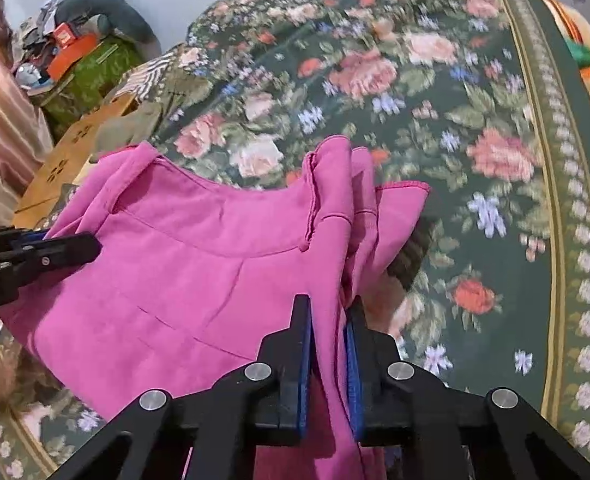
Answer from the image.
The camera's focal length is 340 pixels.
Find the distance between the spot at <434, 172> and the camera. 200 millimetres
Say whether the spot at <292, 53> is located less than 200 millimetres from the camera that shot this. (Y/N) N
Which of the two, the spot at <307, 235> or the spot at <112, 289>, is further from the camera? The spot at <112, 289>
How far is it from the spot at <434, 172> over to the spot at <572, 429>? 170 millimetres
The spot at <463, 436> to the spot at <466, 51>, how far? 329 millimetres
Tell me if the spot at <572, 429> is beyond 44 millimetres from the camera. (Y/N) Y
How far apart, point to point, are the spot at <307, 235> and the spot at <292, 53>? 284 millimetres
